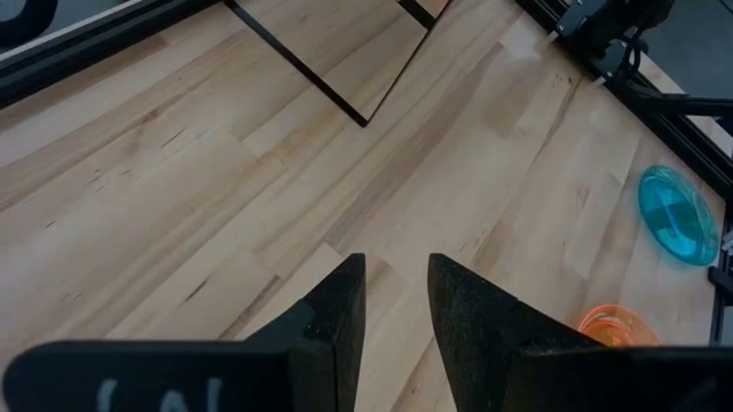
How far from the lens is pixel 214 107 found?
0.344 metres

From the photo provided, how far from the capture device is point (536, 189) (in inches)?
18.37

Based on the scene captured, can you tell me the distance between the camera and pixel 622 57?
0.606m

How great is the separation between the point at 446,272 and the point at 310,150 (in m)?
0.295

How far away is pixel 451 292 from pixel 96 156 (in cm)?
32.0

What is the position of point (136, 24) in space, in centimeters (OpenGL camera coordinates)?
(-20.8, 16.6, -32.9)

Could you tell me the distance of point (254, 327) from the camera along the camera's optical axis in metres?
0.292

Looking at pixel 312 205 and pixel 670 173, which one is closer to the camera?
pixel 312 205

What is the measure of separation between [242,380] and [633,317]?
1.771 feet

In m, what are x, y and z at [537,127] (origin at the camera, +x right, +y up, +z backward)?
(0.233, 0.114, -0.510)

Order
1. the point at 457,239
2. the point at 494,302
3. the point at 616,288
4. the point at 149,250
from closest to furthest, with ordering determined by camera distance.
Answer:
the point at 494,302, the point at 149,250, the point at 457,239, the point at 616,288

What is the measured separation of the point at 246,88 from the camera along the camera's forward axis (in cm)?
36.3

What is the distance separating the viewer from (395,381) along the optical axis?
1.045 ft

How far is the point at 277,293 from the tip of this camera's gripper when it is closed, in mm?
222

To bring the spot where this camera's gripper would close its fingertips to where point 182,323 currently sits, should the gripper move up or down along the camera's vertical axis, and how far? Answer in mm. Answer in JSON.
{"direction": "down", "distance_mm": 66}

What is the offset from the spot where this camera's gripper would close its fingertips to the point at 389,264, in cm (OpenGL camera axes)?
(1.0, -3.4, -24.5)

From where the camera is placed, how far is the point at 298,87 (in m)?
0.387

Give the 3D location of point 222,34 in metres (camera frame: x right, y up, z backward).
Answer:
(-0.149, 0.178, -0.375)

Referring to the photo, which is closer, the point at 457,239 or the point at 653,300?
the point at 457,239

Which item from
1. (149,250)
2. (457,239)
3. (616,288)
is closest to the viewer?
(149,250)

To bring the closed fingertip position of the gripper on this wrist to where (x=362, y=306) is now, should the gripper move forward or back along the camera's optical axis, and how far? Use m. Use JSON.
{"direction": "back", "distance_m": 0.018}

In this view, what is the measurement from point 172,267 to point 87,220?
0.070m

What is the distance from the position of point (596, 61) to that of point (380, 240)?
50.2cm

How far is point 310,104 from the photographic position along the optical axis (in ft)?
1.264

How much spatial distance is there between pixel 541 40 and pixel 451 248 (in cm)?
41.7

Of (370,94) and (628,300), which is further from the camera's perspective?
(628,300)

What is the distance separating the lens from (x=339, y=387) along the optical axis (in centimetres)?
6.1
